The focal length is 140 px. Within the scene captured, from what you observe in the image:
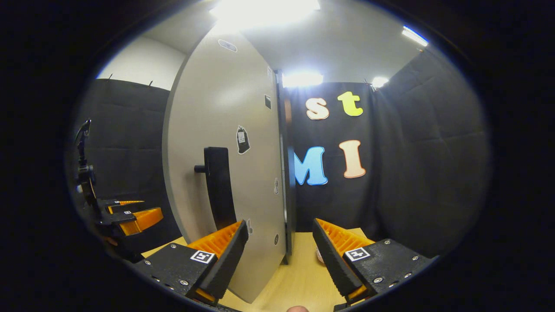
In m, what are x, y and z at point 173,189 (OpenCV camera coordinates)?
(-0.100, 0.032, 0.102)

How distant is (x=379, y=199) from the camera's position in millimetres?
729

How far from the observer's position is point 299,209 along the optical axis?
87.8cm

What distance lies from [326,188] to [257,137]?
751 mm

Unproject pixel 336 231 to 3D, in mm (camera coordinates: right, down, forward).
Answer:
(55, 77, 106)

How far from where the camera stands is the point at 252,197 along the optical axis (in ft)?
0.797

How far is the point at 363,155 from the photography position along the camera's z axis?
85.4 centimetres

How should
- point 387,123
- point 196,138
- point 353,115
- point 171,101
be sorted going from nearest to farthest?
point 171,101, point 196,138, point 387,123, point 353,115

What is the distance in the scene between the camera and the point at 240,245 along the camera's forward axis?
11.0 cm

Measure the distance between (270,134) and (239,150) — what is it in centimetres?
13.9

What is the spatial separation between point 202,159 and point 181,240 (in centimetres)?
86.3

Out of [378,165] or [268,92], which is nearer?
[268,92]

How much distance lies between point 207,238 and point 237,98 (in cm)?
23.3

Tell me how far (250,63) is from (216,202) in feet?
1.096

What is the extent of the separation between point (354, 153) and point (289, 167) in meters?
0.697

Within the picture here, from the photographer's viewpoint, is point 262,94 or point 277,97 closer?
point 262,94

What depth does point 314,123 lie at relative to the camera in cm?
99.5

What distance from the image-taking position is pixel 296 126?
3.361 feet

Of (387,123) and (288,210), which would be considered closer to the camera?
(288,210)

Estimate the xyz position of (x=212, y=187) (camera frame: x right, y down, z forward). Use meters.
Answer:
(-0.066, 0.032, 0.124)

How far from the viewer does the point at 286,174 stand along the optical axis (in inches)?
15.66

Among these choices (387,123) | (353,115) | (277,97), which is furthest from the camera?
(353,115)

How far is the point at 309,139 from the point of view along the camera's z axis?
97.9 centimetres
